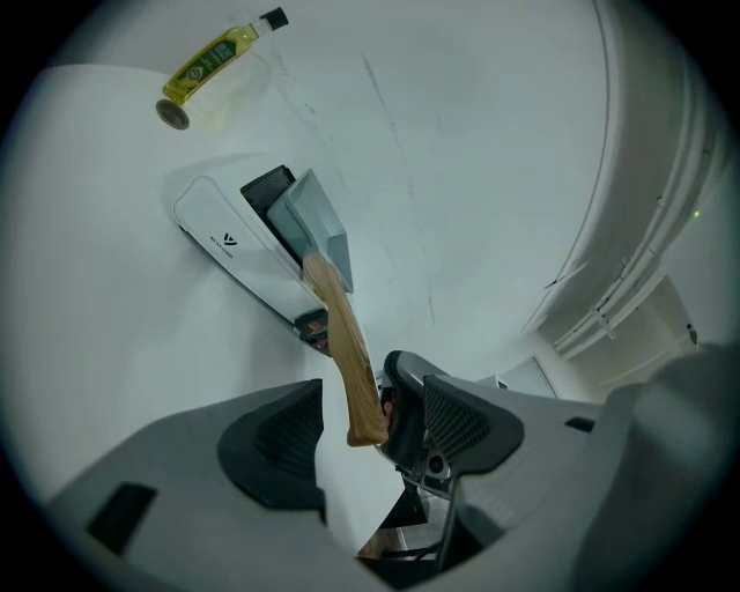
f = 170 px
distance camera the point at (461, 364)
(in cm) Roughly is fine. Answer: 177
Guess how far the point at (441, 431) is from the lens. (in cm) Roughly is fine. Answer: 7
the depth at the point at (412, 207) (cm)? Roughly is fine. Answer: 43
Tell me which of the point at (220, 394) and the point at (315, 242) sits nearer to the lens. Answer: point at (220, 394)
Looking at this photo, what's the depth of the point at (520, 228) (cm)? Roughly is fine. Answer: 56
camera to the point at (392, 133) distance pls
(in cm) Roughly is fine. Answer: 29
